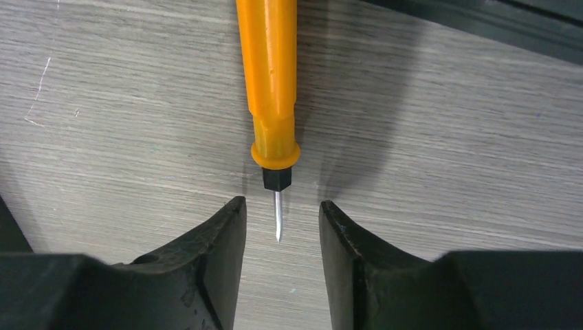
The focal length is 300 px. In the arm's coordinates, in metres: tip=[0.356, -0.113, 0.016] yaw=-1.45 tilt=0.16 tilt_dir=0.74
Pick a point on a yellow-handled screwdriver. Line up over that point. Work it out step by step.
Yellow-handled screwdriver: at (268, 16)
Spot straight below the gripper: (282, 201)
Offset right in the image: about -0.001 m
Offset up in the image: about 0.091 m
Image right, in the arm's axes = (cos(yaw), sin(yaw)) = (cos(-1.45), sin(-1.45)) = (0.121, -0.993)
Image up, in the arm's axes = (-sin(yaw), cos(yaw)) = (0.993, 0.121)
Move = offset right * image right + offset up * image up = -0.001 * (0.121, -0.993) + 0.091 * (0.993, 0.121) = (0.090, 0.012) m
Goal = tip + move = (0.356, -0.113) + (0.090, 0.012) = (0.446, -0.101) m
Distance to move = sqrt(0.090^2 + 0.012^2) = 0.091 m
Lined up before the move (within 0.02 m)? 0.091 >= 0.02, so no
